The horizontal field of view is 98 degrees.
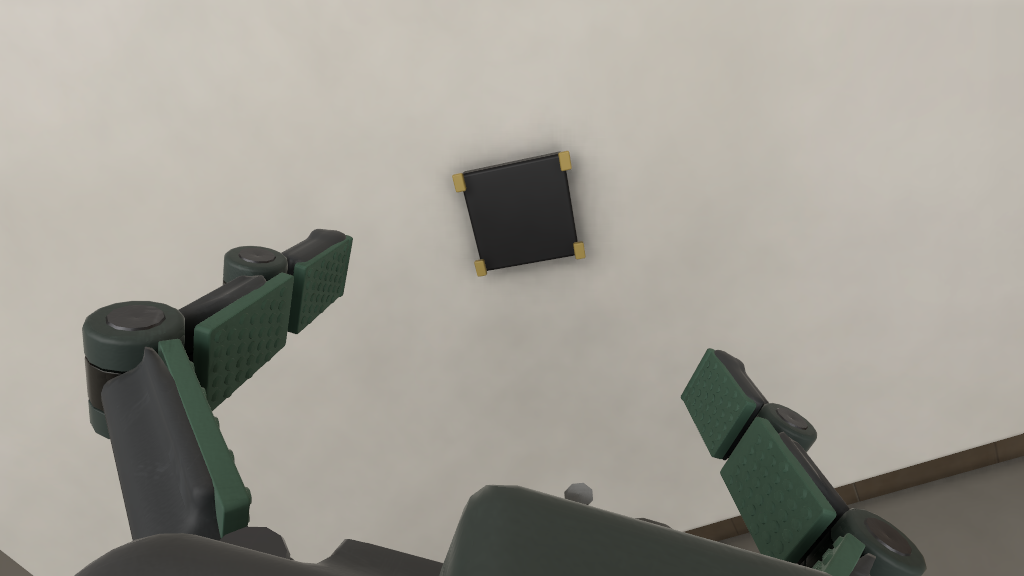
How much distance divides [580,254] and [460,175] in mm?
82

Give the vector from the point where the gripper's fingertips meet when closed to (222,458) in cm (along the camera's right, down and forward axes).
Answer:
(-5.0, 1.4, -10.2)

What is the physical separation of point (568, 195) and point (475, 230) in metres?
0.058

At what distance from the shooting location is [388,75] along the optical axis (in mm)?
248

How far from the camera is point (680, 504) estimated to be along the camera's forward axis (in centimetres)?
35.6

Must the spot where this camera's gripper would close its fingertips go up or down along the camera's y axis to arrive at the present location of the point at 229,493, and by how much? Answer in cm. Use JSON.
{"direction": "down", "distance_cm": 1.7}

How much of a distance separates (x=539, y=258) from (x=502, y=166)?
58 mm

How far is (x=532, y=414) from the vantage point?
0.331 m

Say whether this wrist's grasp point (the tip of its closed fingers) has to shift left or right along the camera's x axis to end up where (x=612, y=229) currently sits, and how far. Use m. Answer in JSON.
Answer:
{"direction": "right", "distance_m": 0.056}

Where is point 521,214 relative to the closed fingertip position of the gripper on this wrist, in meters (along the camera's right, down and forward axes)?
(0.000, -0.055, 0.088)

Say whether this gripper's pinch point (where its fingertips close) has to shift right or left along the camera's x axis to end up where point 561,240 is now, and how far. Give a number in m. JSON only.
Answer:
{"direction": "right", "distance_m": 0.024}

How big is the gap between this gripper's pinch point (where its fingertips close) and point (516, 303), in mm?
125

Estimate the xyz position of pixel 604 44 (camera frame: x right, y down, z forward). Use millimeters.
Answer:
(49, -128, 236)

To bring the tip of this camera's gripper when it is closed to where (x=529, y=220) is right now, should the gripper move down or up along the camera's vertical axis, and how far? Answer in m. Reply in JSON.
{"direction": "up", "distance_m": 0.052}

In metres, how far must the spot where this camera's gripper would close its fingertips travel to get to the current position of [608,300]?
0.133

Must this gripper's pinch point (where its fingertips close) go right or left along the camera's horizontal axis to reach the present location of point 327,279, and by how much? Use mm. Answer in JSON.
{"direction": "left", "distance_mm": 66}

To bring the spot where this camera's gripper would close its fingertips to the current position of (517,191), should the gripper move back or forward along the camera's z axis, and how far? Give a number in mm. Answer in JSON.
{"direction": "forward", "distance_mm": 83}

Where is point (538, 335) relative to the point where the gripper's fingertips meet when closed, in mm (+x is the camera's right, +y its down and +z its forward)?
(13, 20, 134)

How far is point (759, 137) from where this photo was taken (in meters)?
0.248

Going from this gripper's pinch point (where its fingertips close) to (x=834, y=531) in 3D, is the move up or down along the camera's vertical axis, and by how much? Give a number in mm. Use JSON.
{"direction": "down", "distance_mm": 45}
